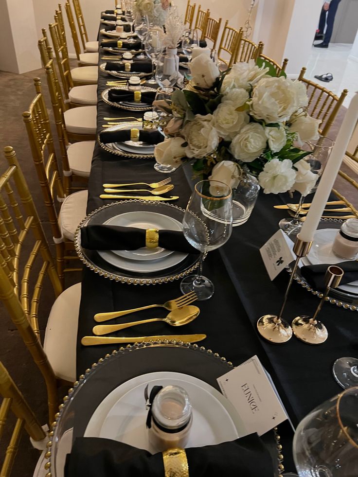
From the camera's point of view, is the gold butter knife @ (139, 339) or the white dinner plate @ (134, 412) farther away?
The gold butter knife
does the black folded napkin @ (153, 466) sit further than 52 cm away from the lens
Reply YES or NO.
YES
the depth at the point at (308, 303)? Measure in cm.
About 110.5 cm
